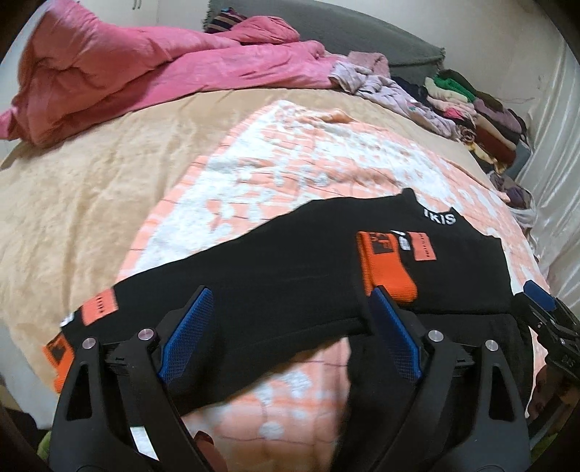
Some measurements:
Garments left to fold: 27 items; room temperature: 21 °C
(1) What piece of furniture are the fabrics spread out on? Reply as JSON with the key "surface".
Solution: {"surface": "bed"}
(2) Depth estimate for the surface at (264, 149), please. (in inches) No need to be exact.
Solution: 14 in
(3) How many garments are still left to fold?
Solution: 27 items
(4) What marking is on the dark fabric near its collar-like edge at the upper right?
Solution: small white marks
(5) Which is at a greater distance from the camera, the surface at (248, 257) or the surface at (115, 139)?
Solution: the surface at (115, 139)
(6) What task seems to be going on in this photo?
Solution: handling or folding clothes
(7) What's the depth of the crumpled pink duvet seen at (145, 69) in this frame in inches? No need to be exact.
Solution: 16 in
